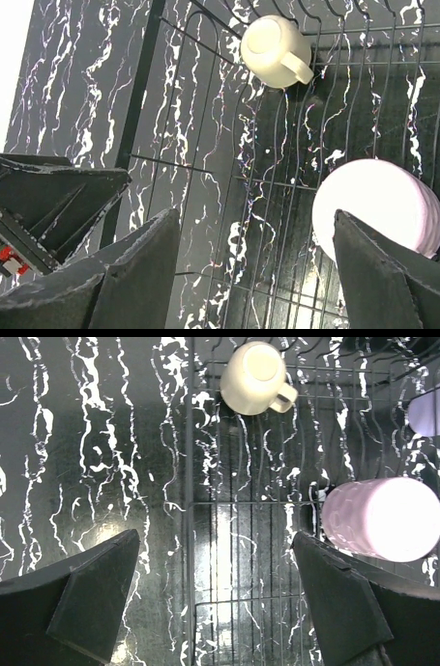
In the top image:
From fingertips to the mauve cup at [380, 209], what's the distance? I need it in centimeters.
14.3 centimeters
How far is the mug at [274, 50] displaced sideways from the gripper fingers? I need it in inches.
Right by 0.7 inches
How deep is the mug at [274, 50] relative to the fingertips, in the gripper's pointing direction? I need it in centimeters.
24.4 centimeters
